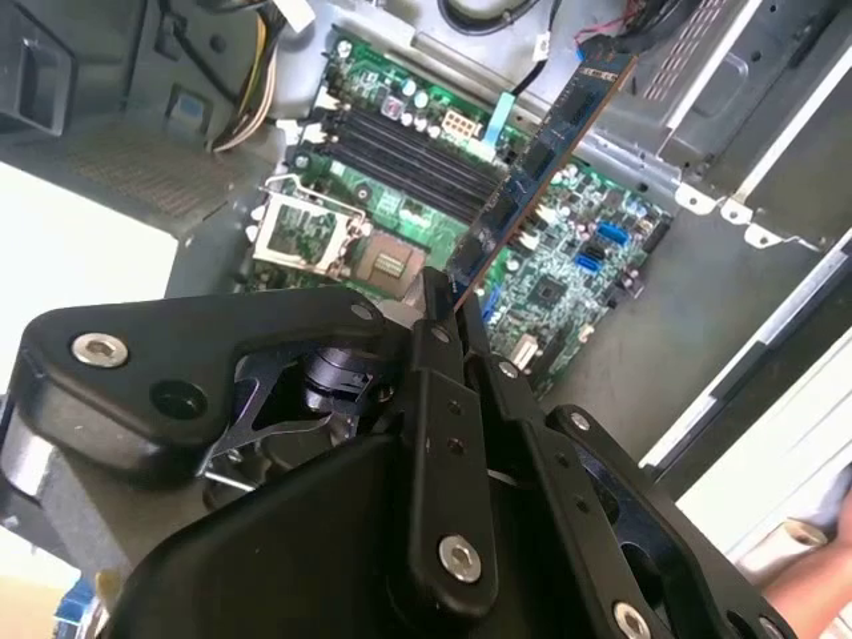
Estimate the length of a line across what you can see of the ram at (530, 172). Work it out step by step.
Real size ≈ 7.2 cm
Edges: (453, 280), (614, 55)
Apparent size = √((614 − 453)² + (280 − 55)²) = 277 px
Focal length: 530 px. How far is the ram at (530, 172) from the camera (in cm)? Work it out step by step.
Distance from the camera = focal length × real size ÷ apparent size = 530 × 7.2 ÷ 277 = 13.8 cm
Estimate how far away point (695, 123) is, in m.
0.338
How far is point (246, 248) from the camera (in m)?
0.379
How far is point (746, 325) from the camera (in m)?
0.263
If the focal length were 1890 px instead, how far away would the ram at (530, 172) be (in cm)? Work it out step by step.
Distance from the camera = focal length × real size ÷ apparent size = 1890 × 7.2 ÷ 277 = 49.1 cm
